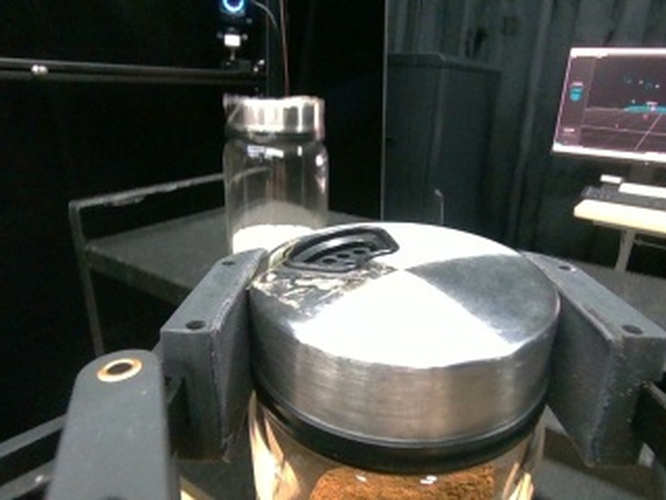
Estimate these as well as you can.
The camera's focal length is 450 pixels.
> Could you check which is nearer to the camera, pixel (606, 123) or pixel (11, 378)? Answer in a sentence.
It looks like pixel (11, 378) is nearer.
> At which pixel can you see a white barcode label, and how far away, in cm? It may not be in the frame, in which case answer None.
None
